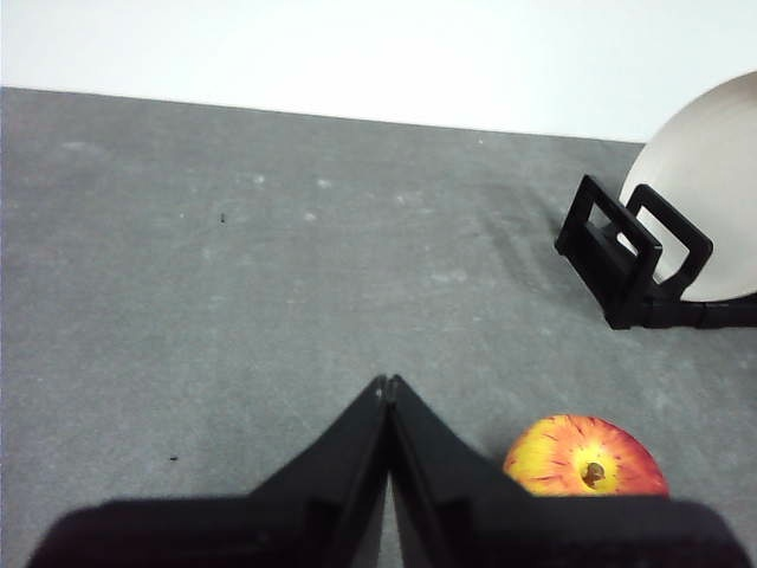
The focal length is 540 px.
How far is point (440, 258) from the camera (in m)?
0.48
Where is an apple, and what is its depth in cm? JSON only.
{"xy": [583, 457], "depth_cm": 24.6}
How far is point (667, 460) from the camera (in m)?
0.33
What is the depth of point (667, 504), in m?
0.06
